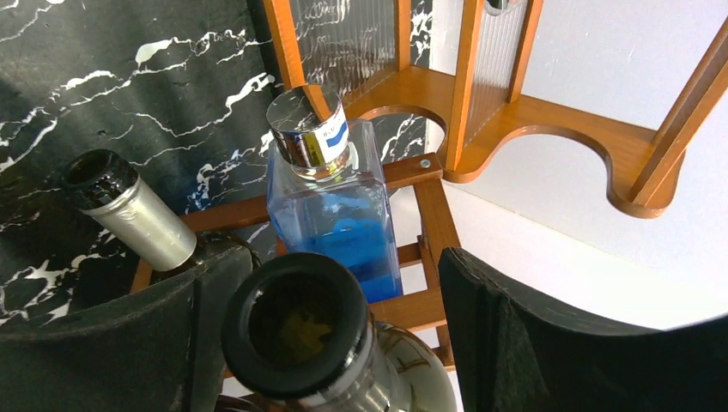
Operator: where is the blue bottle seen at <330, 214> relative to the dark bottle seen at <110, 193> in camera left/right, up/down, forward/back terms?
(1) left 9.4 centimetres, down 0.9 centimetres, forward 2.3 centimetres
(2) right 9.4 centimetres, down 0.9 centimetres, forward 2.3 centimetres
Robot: 2
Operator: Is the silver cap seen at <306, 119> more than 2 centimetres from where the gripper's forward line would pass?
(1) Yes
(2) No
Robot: 1
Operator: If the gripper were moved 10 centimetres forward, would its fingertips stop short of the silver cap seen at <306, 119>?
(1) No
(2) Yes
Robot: 1
